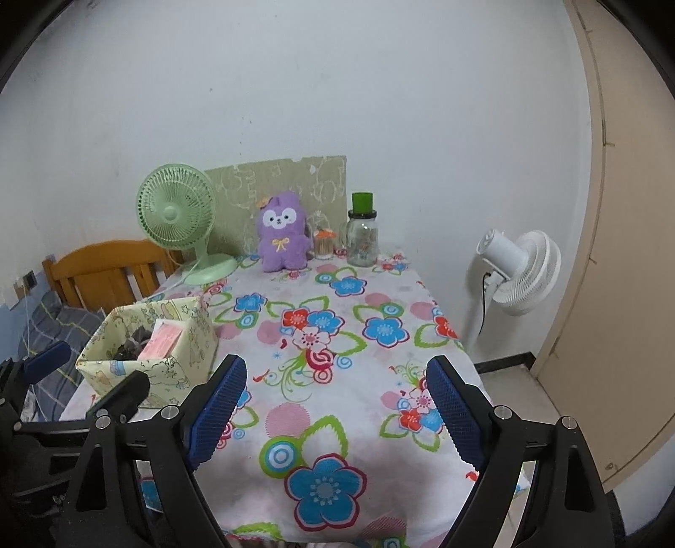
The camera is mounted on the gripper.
Question: How far does the purple plush toy at (x=282, y=234) lie from the point of view of this shot?
Answer: 653mm

Question: What's the as-the-crow-flies distance from point (x=202, y=229) to the pink-labelled white packet at (x=163, y=342)?
Answer: 338mm

Question: Which object lies further away from the lens, the green desk fan at (x=177, y=215) or the pale yellow fabric box at (x=192, y=333)?
Answer: the green desk fan

Question: Tell me the distance from the viewpoint to the pink-labelled white packet at (x=163, y=342).
Answer: 311mm

Question: Could you estimate how far the white floor fan at (x=519, y=270) is from the camera?
Answer: 641mm

Question: What's the range from the camera to the small toothpick jar at (x=324, y=245)?
Answer: 715mm

Question: Report the point-to-point distance between point (x=350, y=367) and the purple plush toy at (x=282, y=234).
Answer: 411mm

